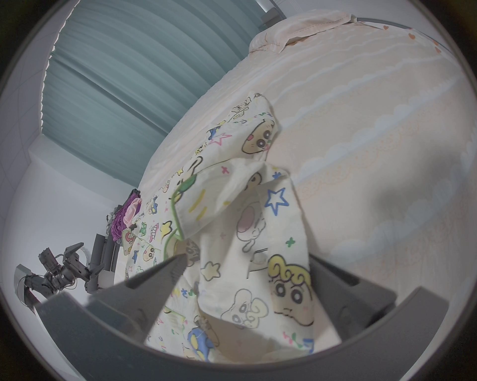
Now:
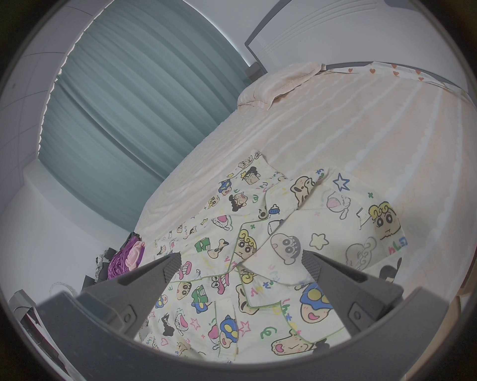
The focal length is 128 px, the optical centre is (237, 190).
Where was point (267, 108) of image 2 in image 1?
[279, 50]
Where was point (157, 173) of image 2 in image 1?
[162, 128]
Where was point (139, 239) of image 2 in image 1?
[138, 196]
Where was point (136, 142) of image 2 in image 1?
[137, 97]
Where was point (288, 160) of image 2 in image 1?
[290, 105]
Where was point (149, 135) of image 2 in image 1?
[151, 89]
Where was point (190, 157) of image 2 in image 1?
[192, 109]
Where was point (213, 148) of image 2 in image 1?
[213, 97]
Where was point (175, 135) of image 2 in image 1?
[178, 87]
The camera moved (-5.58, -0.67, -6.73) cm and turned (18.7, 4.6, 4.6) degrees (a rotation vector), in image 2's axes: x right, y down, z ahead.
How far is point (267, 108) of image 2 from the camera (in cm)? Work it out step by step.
Match in image 1: (279, 50)
Lens distortion: too large to triangulate
Depth by eye ≈ 52.7 cm
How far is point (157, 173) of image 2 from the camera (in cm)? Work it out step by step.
Match in image 1: (162, 128)
Lens distortion: too large to triangulate
Depth by eye ≈ 154.9 cm
